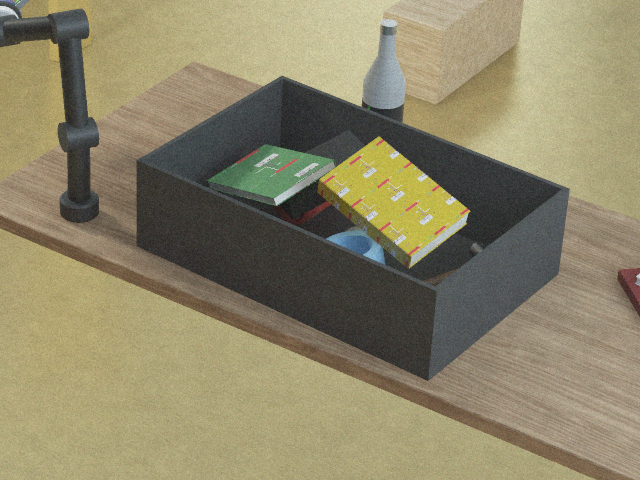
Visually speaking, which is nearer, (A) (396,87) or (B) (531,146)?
(A) (396,87)

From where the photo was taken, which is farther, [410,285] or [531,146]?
[531,146]

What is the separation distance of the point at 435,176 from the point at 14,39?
0.76 m

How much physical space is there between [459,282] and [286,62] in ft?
9.30

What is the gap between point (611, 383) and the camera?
10.659ft

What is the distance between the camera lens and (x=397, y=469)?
440.0 cm

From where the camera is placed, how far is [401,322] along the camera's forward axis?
126.44 inches

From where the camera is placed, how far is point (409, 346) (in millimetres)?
3223

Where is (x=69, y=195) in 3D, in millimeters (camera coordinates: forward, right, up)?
(3561, -433, 77)

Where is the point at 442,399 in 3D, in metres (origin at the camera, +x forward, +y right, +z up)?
(3.192, 0.190, -0.247)

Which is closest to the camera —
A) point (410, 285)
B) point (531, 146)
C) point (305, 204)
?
point (410, 285)

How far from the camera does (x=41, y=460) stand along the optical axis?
4.37 metres

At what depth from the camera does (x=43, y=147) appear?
5474 millimetres

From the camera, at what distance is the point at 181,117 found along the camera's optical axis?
3903 mm

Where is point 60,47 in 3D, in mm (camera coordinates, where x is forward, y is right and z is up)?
(3439, -433, 321)

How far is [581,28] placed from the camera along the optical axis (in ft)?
20.45

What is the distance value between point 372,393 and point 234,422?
0.33m

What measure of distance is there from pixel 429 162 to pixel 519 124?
2.18m

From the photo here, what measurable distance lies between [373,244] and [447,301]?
20.6 cm

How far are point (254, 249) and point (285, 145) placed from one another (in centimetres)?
45.7

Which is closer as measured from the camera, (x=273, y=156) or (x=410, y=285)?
(x=410, y=285)

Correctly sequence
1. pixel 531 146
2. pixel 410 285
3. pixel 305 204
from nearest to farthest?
pixel 410 285 < pixel 305 204 < pixel 531 146

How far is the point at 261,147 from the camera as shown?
11.789 ft
